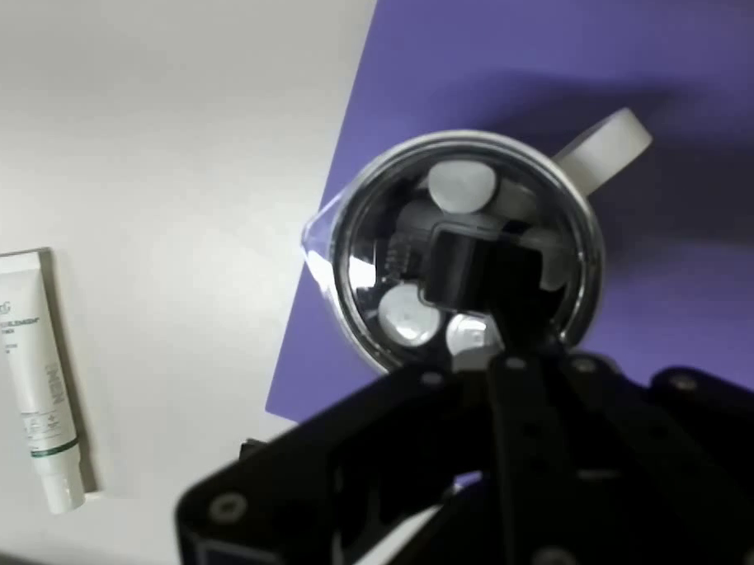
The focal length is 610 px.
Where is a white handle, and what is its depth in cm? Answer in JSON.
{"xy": [606, 148], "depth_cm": 18.6}
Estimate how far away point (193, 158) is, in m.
0.301
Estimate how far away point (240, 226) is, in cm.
30.3
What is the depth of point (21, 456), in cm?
35.4
